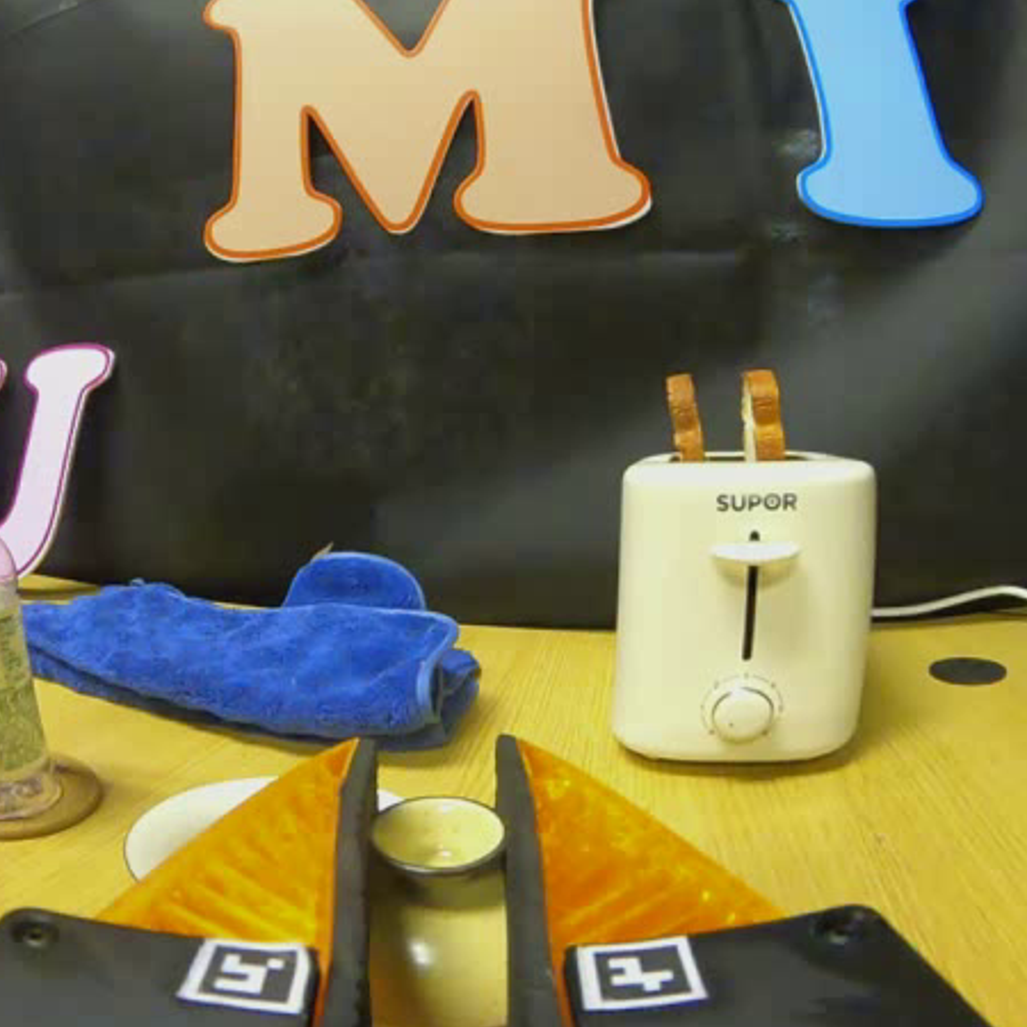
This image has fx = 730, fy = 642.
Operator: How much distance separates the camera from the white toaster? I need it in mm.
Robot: 315 mm
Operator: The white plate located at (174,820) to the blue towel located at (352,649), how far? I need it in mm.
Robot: 232 mm
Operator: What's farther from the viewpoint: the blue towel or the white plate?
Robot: The blue towel
